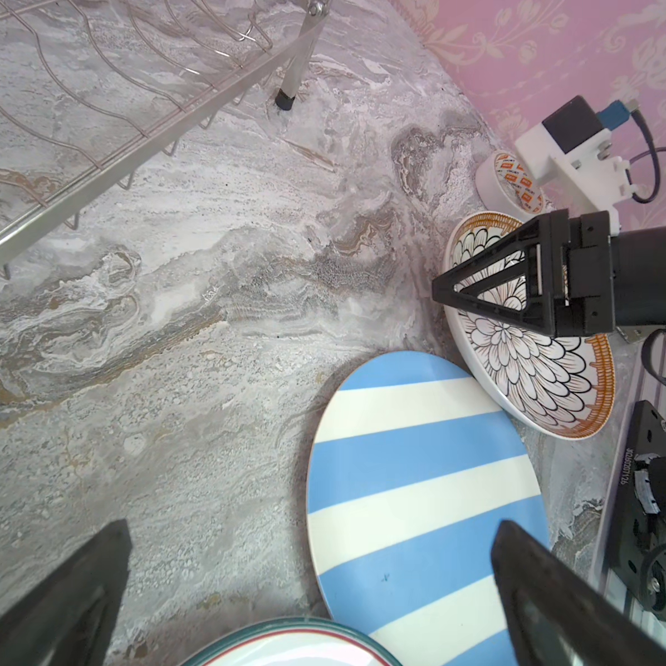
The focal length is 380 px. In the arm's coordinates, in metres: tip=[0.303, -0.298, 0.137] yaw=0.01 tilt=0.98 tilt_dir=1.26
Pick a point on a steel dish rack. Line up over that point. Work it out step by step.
Steel dish rack: at (201, 49)
Where the gripper would land: (203, 532)
Gap right in the picture: about -0.042 m
Gap up in the picture: about 0.348 m
Picture right, in the arm's axes = (cos(yaw), sin(yaw)) = (cos(0.01), sin(0.01)) = (1.000, 0.010)
Picture up, in the arm's axes = (-sin(yaw), cos(yaw)) = (-0.010, 1.000)
Move = gap right * picture right + gap up * picture up = -0.042 * (1.000, 0.010) + 0.348 * (-0.010, 1.000) = (-0.045, 0.348) m
Goal = tip + move = (0.303, -0.298) + (-0.045, 0.348) = (0.258, 0.050) m
Distance to move = sqrt((-0.045)^2 + 0.348^2) = 0.351 m
Lined up before moving (within 0.02 m)? 0.351 >= 0.02, so no
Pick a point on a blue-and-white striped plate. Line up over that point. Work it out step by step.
Blue-and-white striped plate: at (420, 471)
Where the gripper would land: (203, 532)
Gap right in the picture: about 0.146 m
Gap up in the picture: about 0.033 m
Picture right, in the arm's axes = (cos(yaw), sin(yaw)) = (cos(0.01), sin(0.01)) = (1.000, 0.010)
Picture up, in the arm's axes = (-sin(yaw), cos(yaw)) = (-0.010, 1.000)
Move = gap right * picture right + gap up * picture up = 0.146 * (1.000, 0.010) + 0.033 * (-0.010, 1.000) = (0.146, 0.034) m
Goal = tip + move = (0.303, -0.298) + (0.146, 0.034) = (0.449, -0.264) m
Distance to move = sqrt(0.146^2 + 0.034^2) = 0.150 m
Lined up before moving (within 0.02 m)? 0.150 >= 0.02, so no
